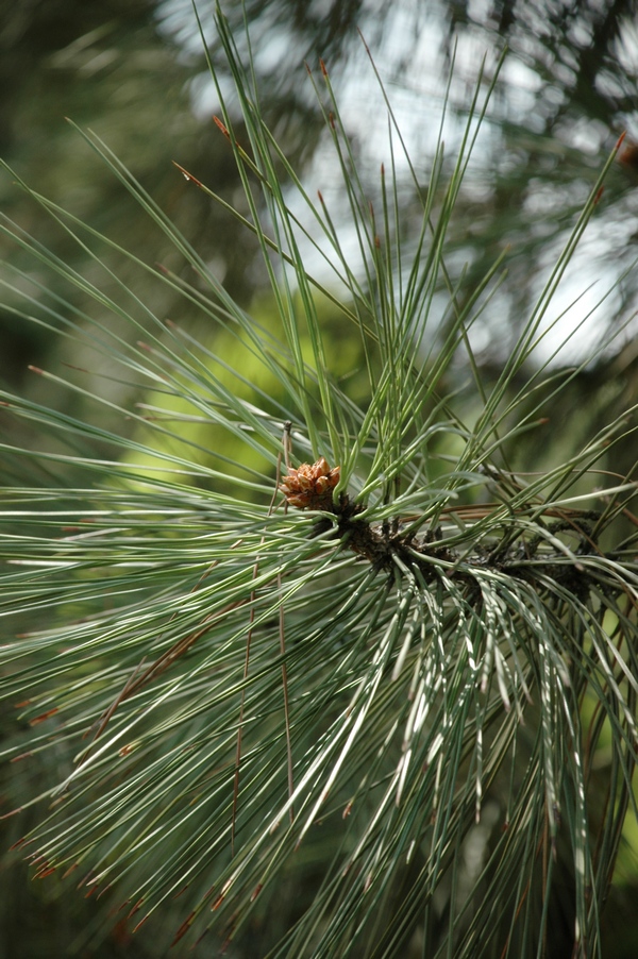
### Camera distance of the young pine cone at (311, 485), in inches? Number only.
18.9

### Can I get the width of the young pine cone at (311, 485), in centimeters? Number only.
2.0

